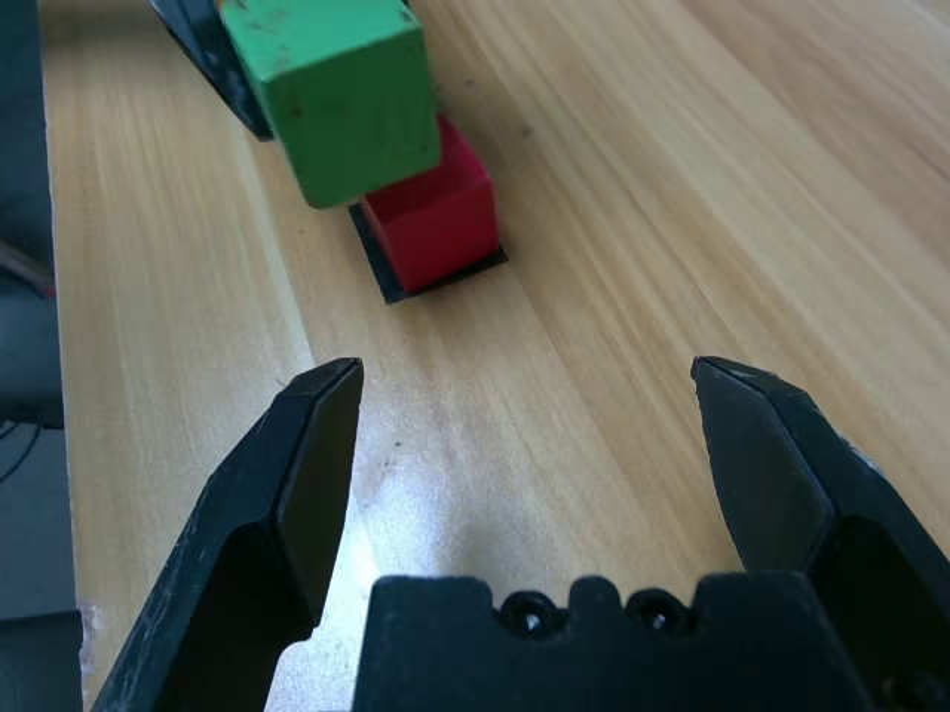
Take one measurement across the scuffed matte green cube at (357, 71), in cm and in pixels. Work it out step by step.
Real size ≈ 4.0 cm
Edges: (265, 109), (423, 46)
Size in the image = sqrt((423 - 265)^2 + (109 - 46)^2) = 170 px
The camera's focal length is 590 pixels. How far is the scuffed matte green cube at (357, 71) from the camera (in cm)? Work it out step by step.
Distance from the camera = focal length * real size / size in the image = 590 * 4.0 / 170 = 13.9 cm
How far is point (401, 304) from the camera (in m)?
0.215
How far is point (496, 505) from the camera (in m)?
0.178
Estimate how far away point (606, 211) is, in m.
0.226
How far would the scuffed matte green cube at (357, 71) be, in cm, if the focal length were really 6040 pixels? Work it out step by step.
Distance from the camera = focal length * real size / size in the image = 6040 * 4.0 / 170 = 142.1 cm
